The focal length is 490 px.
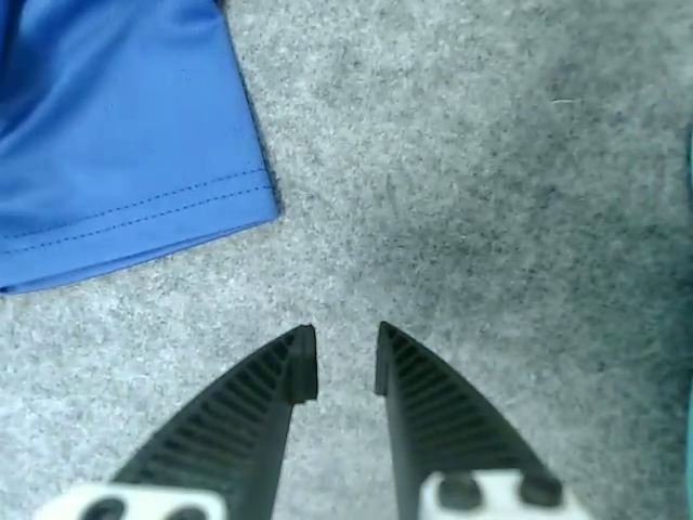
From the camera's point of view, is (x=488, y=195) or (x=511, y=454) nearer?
(x=511, y=454)

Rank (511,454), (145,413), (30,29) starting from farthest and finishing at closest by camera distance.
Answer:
(145,413), (30,29), (511,454)

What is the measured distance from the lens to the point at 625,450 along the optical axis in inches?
6.64

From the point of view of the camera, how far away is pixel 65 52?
0.155m

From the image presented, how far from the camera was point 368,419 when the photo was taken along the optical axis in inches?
6.81

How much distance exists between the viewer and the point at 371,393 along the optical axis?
172 mm

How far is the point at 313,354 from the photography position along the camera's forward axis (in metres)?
0.120

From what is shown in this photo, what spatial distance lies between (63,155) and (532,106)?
15.4cm

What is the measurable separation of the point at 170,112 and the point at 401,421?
0.404 feet

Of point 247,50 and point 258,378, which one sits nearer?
point 258,378

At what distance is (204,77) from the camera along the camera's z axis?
15.8cm

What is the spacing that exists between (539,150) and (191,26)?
11.8 centimetres

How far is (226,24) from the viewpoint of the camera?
159 mm

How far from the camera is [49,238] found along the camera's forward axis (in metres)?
0.168

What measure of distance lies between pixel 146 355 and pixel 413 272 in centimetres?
10.0

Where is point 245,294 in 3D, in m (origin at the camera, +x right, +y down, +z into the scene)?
(-0.035, 0.011, 0.171)

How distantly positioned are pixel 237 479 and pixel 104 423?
0.125 meters

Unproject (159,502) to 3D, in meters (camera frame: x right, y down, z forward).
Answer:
(-0.027, 0.035, 0.072)

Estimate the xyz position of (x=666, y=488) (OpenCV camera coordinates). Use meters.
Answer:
(0.112, 0.079, 0.169)

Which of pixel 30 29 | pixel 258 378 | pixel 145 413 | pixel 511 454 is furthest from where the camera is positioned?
pixel 145 413

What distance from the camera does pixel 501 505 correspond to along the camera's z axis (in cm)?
7.3

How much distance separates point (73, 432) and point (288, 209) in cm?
11.6
